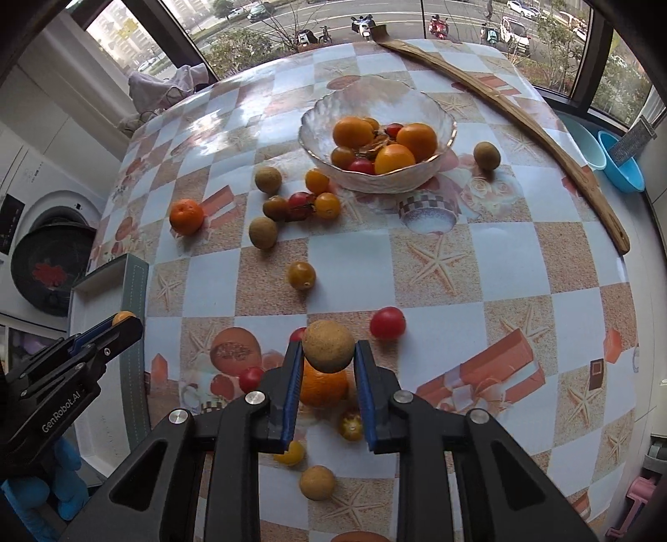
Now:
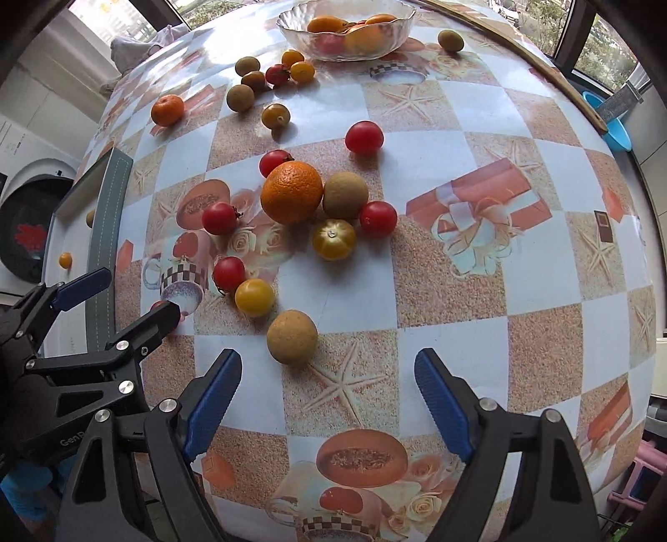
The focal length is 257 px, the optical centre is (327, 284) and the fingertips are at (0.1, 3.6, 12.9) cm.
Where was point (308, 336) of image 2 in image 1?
[329, 487]
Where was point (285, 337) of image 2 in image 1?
[313, 489]
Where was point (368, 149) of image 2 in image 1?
[390, 338]
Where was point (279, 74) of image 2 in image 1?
[303, 207]
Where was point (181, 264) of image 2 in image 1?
[219, 402]
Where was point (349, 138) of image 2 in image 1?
[373, 325]
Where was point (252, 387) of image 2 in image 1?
[284, 499]
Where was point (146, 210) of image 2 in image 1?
[176, 332]
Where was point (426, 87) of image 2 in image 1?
[456, 237]
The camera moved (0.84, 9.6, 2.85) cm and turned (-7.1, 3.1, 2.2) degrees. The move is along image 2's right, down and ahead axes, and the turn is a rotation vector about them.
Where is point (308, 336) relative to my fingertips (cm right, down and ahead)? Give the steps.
Match in image 1: (329, 487)
Lens distortion: too large to triangulate
Depth ≈ 12.2 cm
Right of the camera = (x − centre x) × depth / focal length = (308 − 327) × 12.2 / 257 = -0.9 cm
Down from the camera = (y − centre y) × depth / focal length = (336 − 284) × 12.2 / 257 = 2.5 cm
Offset = (right, down, depth) − fingertips = (-0.9, 2.5, 12.2) − (0.1, 3.6, 12.9) = (-1.0, -1.1, -0.7) cm
Between the fingers? maybe
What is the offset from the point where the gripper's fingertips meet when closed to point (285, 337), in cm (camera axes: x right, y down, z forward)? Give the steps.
Match in image 1: (313, 489)
Lens distortion: too large to triangulate
Depth ≈ 12.0 cm
Right of the camera = (x − centre x) × depth / focal length = (285 − 327) × 12.0 / 257 = -2.0 cm
Down from the camera = (y − centre y) × depth / focal length = (337 − 284) × 12.0 / 257 = 2.5 cm
Offset = (right, down, depth) − fingertips = (-2.0, 2.5, 12.0) − (0.1, 3.6, 12.9) = (-2.1, -1.1, -0.9) cm
Between the fingers? maybe
